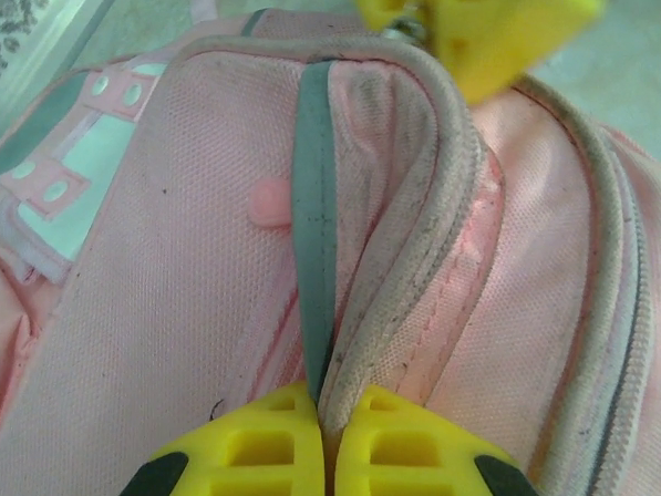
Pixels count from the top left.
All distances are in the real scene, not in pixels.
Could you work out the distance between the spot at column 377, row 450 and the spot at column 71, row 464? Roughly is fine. The distance is about 13 cm.
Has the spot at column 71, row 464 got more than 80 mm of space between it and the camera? yep
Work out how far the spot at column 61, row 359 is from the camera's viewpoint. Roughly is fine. I'd estimate 16 cm.
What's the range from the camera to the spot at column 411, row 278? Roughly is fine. I'd estimate 8 cm.
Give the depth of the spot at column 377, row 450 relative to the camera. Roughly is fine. It's 7 cm away.
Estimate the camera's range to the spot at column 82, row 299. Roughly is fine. 16 cm.
